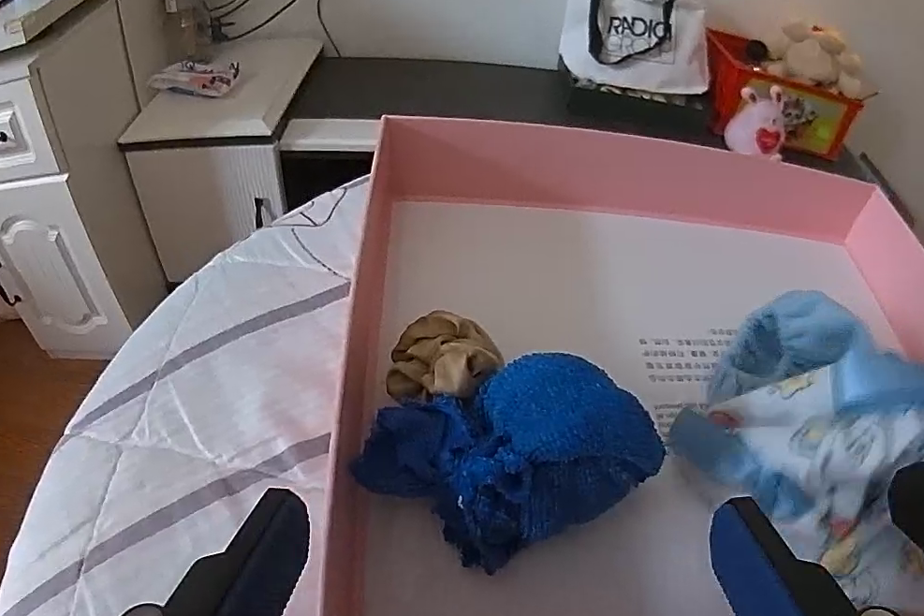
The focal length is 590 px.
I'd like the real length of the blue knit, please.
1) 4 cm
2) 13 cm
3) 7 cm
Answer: 3)
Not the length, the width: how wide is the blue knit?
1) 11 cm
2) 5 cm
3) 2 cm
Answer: 2)
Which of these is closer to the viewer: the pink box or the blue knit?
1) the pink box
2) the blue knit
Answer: 2)
